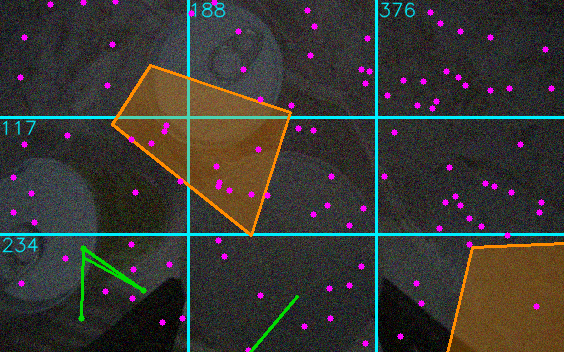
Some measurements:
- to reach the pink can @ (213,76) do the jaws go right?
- no
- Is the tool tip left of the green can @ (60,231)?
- no
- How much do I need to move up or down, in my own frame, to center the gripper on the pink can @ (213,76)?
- up by 3.3 in
